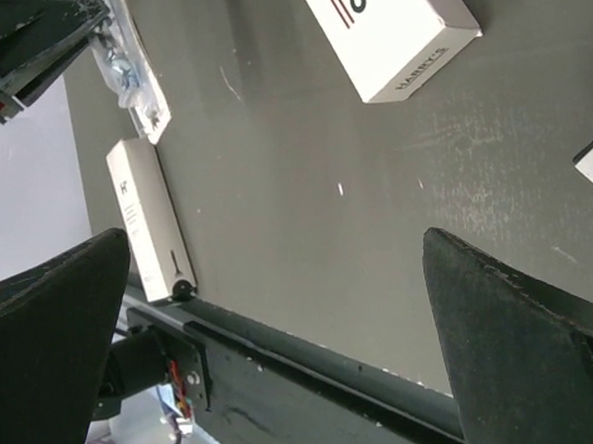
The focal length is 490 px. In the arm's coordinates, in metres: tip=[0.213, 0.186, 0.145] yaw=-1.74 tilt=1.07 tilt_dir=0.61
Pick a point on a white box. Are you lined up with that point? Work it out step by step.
White box: pixel (395, 21)
Spot straight below the gripper: (500, 180)
Offset right in the picture ≈ -0.037 m
Offset up in the picture ≈ 0.072 m
Picture right, in the arm's axes = (cos(yaw), sin(yaw)) = (cos(-1.74), sin(-1.74)) = (-0.168, -0.986)
Picture up, in the arm's axes = (-sin(yaw), cos(yaw)) = (0.986, -0.168)
Move = offset right × picture right + offset up × picture up = -0.037 × (-0.168, -0.986) + 0.072 × (0.986, -0.168) = (0.077, 0.024) m
Goal = tip + move = (0.213, 0.186) + (0.077, 0.024) = (0.290, 0.210) m
Length of the move = √(0.077² + 0.024²) = 0.081 m
Lined up (within 0.02 m)? 0.081 ≥ 0.02, so no
